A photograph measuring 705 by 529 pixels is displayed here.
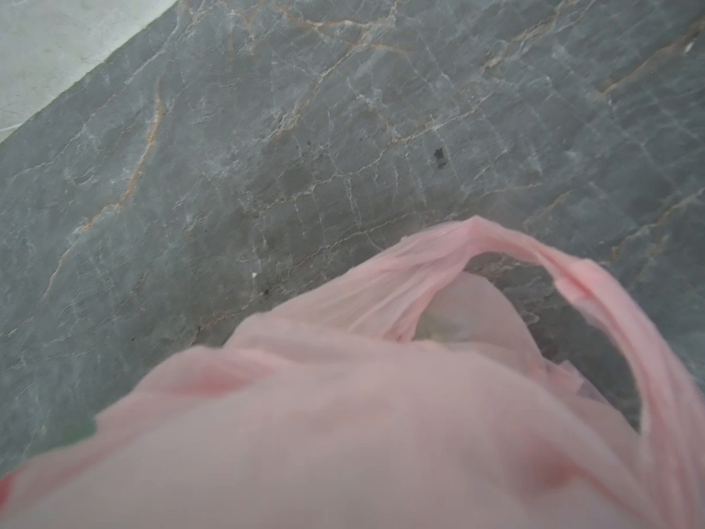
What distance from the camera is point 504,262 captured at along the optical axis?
0.407 ft

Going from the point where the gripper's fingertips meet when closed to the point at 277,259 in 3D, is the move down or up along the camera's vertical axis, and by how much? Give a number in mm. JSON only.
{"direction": "up", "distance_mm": 53}

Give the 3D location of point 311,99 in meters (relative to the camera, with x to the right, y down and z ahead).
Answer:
(-0.023, -0.085, 0.164)

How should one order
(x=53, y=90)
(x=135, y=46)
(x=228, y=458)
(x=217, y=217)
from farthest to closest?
(x=53, y=90)
(x=135, y=46)
(x=217, y=217)
(x=228, y=458)

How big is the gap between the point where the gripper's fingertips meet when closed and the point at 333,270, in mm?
75

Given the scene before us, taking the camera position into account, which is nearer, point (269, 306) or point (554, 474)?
point (554, 474)

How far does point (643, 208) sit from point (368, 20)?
149 millimetres

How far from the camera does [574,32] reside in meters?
0.121

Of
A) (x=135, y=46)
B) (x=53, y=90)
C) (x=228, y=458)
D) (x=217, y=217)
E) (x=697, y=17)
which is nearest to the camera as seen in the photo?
(x=228, y=458)

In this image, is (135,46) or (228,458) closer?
(228,458)

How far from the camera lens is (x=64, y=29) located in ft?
0.766

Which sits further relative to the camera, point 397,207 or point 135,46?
point 135,46

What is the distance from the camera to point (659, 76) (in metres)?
0.110

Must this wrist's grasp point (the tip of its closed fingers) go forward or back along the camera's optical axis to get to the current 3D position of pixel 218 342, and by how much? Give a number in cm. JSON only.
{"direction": "forward", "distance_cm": 8.1}

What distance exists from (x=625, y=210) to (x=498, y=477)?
10.3cm

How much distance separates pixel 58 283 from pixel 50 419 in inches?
3.81

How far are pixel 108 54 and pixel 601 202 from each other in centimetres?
34.1

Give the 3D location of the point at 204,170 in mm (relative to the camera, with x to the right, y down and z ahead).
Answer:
(-93, -55, 189)

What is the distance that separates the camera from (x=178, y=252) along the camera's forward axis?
0.191 meters

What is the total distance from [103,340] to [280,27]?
0.748ft

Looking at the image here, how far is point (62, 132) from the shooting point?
249 millimetres

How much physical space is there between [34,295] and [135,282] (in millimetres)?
122

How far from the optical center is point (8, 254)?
0.267 metres

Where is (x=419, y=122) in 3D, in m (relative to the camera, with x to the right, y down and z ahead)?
(0.032, -0.064, 0.142)

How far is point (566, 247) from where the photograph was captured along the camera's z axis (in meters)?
0.116

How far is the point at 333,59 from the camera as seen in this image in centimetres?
16.1

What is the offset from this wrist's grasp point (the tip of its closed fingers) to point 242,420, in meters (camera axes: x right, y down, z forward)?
(-0.041, 0.003, 0.015)
